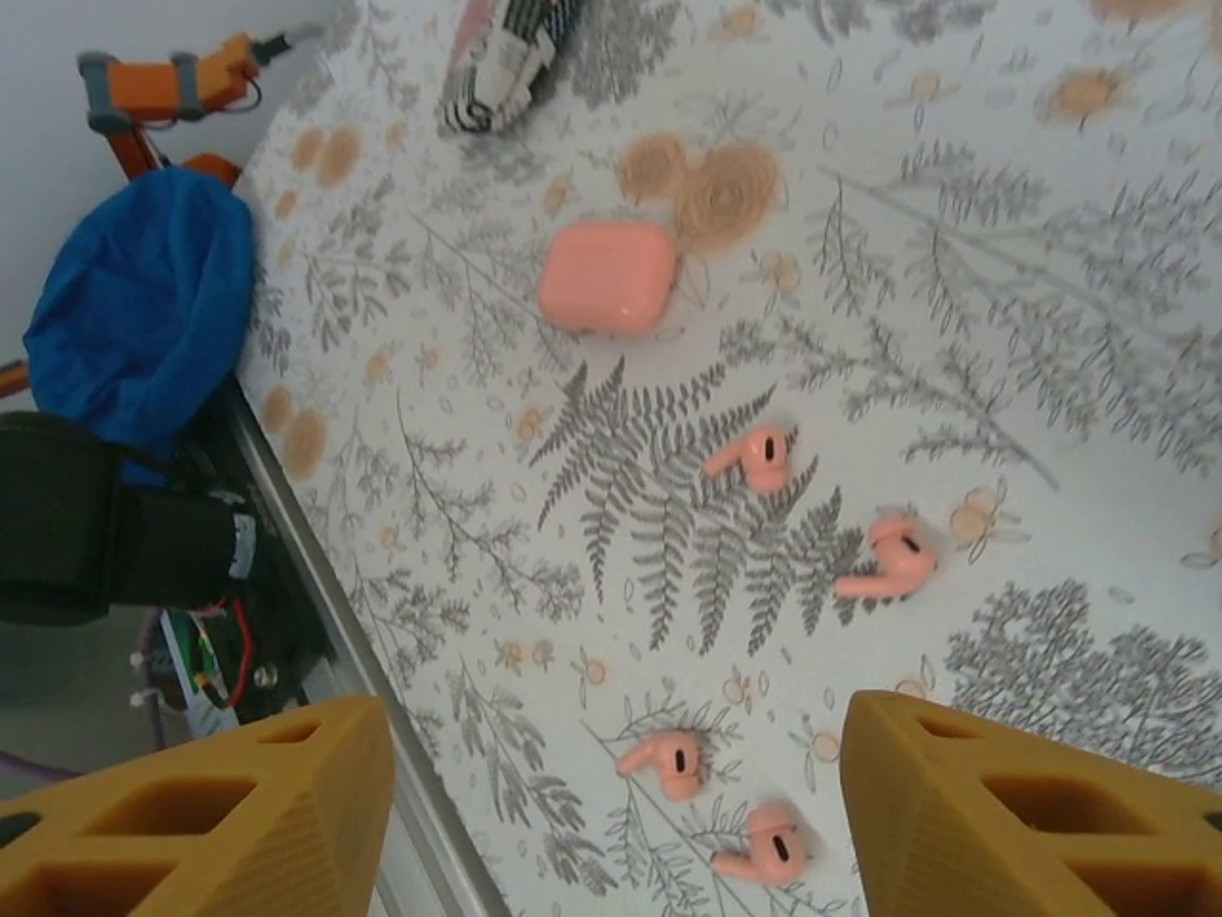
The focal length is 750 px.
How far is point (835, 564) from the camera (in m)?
0.24
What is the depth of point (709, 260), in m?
0.29
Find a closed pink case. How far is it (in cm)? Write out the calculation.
Location: (608, 277)
Opposite edges: (608, 222), (608, 333)
Span in pixels = 333 - 222 = 111 px
True span ≈ 4.4 cm
Depth = focal length · true span / span in pixels = 750 · 4.4 / 111 = 29.7 cm
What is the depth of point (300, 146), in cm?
49.2
